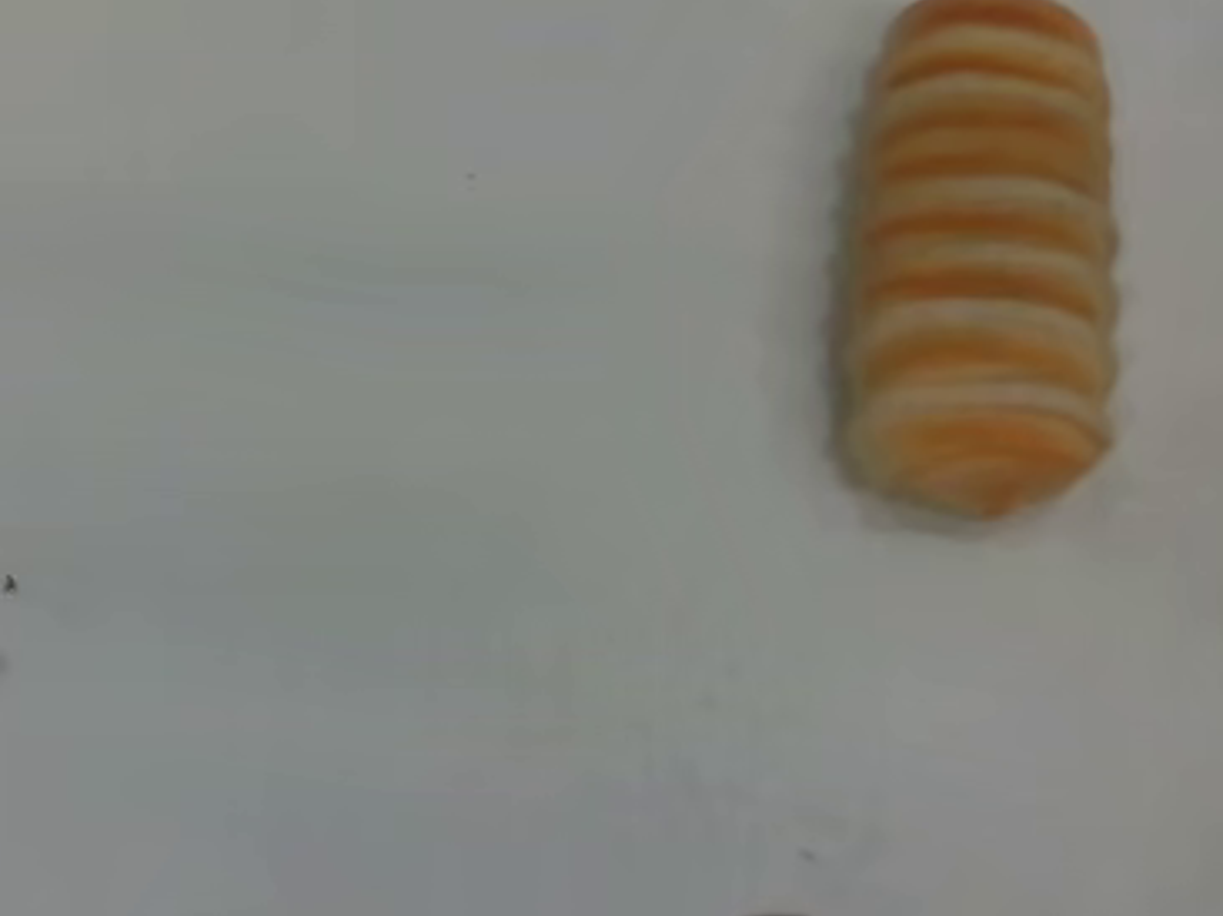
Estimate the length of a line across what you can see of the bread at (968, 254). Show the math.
Physical size ≈ 6.5 cm
Edge pixels: (840, 254), (1114, 254)
Size in pixels = 1114 − 840 = 274 px
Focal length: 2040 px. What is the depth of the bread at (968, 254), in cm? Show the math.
Distance from the camera = focal length × physical size / size in pixels = 2040 × 6.5 / 274 = 48.4 cm
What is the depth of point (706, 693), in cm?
48.0
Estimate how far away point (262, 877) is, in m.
0.455
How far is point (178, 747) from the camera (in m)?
0.466
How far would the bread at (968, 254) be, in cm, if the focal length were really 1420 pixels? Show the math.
Distance from the camera = focal length × physical size / size in pixels = 1420 × 6.5 / 274 = 33.7 cm
